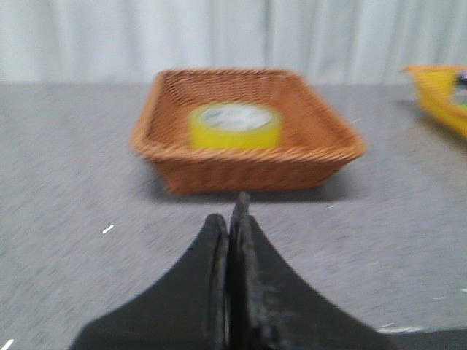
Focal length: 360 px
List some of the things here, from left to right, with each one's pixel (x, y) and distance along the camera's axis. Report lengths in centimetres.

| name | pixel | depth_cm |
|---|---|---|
| yellow tape roll | [234, 125] | 45.9 |
| orange wicker basket | [317, 142] | 45.4 |
| yellow basket | [434, 84] | 65.5 |

